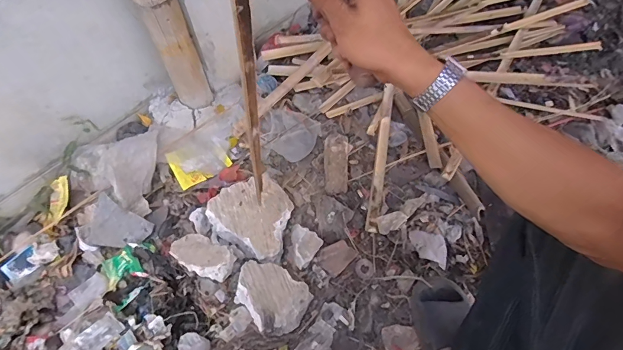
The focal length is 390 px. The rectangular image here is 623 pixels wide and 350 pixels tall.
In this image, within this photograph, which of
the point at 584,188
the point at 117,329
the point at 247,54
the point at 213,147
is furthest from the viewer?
the point at 213,147

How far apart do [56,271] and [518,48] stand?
1.43 metres

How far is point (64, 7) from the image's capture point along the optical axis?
81.2 centimetres

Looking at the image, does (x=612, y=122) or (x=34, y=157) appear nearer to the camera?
(x=34, y=157)

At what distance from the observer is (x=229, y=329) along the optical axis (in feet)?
2.66

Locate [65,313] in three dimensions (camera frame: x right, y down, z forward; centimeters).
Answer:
(-55.8, 31.3, 87.5)

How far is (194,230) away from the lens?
0.97 m

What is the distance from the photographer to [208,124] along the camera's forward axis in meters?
1.09

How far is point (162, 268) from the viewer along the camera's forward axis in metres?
0.90

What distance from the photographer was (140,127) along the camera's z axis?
1089 millimetres

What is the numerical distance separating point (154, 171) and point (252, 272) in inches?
16.10

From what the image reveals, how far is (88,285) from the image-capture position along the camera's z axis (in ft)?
2.97

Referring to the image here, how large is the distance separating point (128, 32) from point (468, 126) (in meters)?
0.89

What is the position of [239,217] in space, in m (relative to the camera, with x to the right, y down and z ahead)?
(-0.173, 0.104, 0.933)

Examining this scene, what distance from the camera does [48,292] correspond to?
0.87 meters

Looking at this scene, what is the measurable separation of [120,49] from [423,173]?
0.83 metres

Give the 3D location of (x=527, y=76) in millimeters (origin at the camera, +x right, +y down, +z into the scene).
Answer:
(596, -271, 1065)

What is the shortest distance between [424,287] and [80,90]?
91.7 cm

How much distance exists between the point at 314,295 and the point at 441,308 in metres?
0.27

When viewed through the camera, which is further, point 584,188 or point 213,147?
point 213,147

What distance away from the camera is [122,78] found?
101.0 centimetres

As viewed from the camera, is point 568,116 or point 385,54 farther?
point 568,116

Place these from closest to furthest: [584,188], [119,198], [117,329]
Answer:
1. [584,188]
2. [117,329]
3. [119,198]
